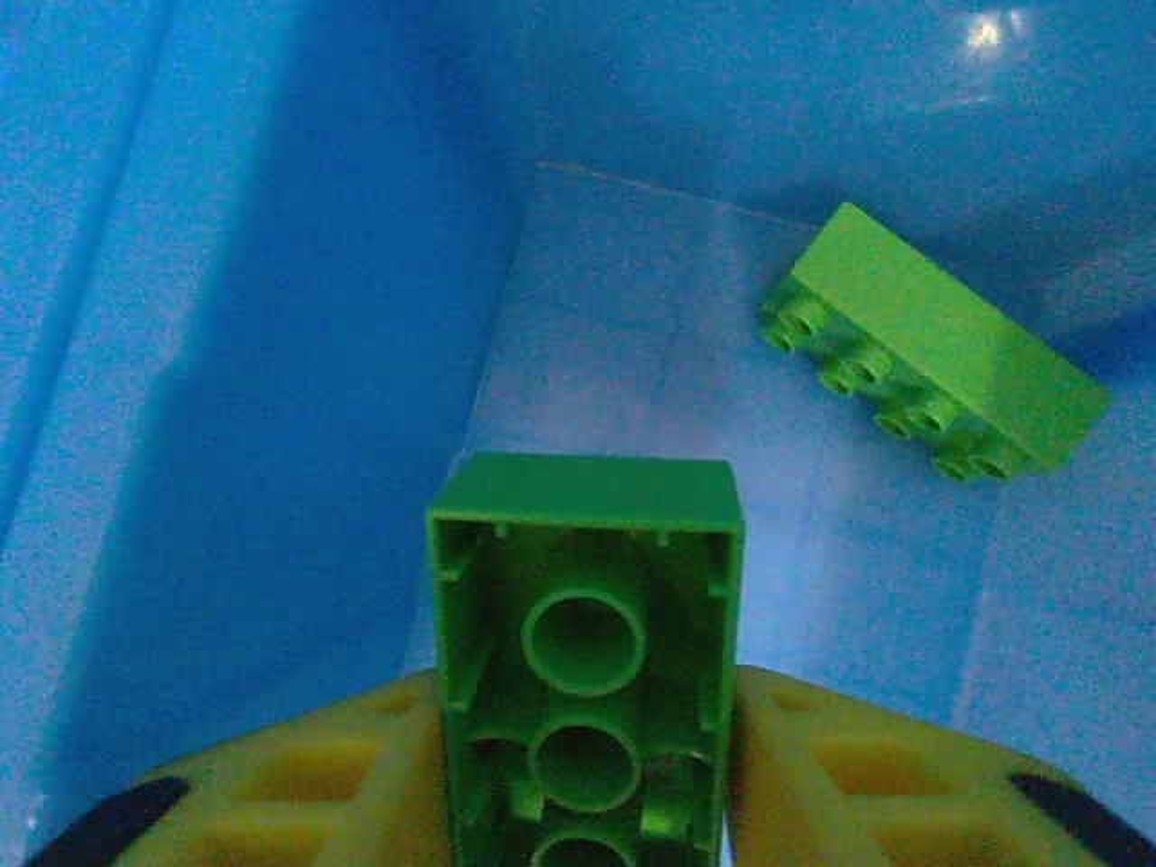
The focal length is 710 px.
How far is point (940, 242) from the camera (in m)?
0.155
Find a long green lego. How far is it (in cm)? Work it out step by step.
Location: (587, 569)
Edges: (439, 660), (734, 660)
Size in pixels = 734 - 439 = 295 px
Physical size: about 3.2 cm
Distance = focal length * physical size / size in pixels = 710 * 3.2 / 295 = 7.7 cm
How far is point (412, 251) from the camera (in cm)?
10.6
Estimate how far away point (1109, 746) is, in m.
0.117
